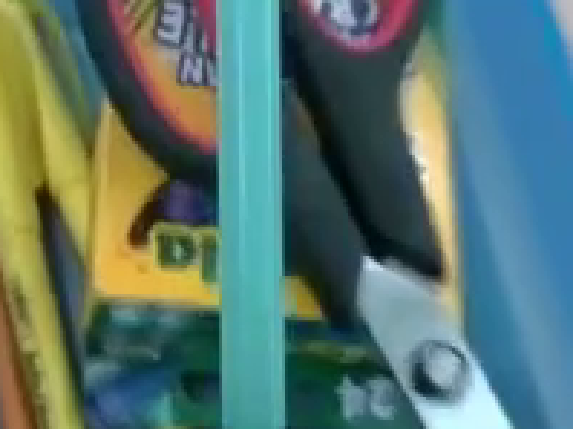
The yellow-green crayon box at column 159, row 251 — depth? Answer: 0.171 meters.
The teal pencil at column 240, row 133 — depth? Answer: 0.108 meters.
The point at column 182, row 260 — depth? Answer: 0.171 meters.
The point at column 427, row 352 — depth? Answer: 0.171 meters.
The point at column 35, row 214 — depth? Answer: 0.195 meters.
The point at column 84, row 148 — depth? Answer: 0.195 meters.
